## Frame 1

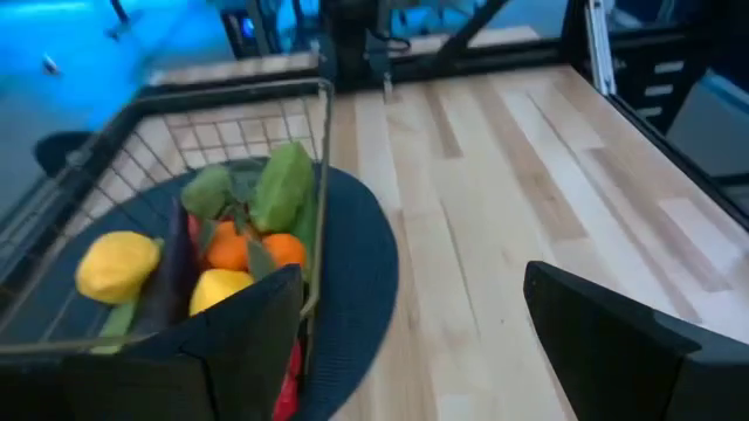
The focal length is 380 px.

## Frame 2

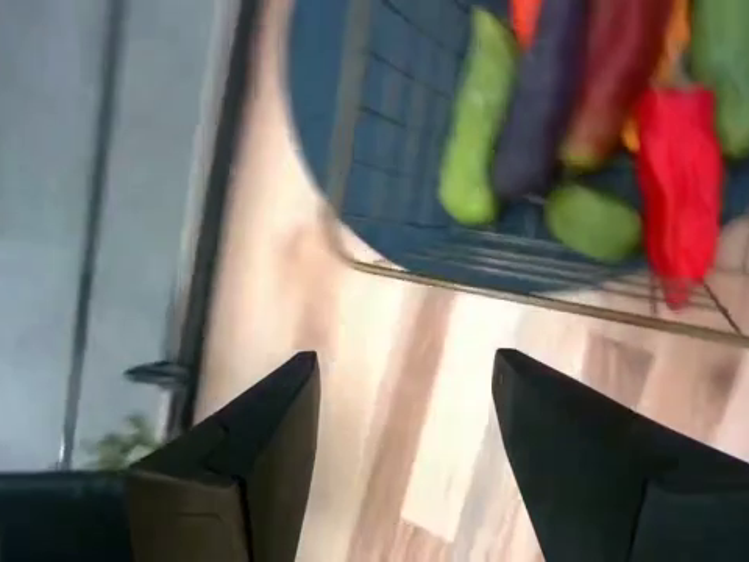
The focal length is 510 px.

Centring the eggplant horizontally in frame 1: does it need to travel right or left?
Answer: right
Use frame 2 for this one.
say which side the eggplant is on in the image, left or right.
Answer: right
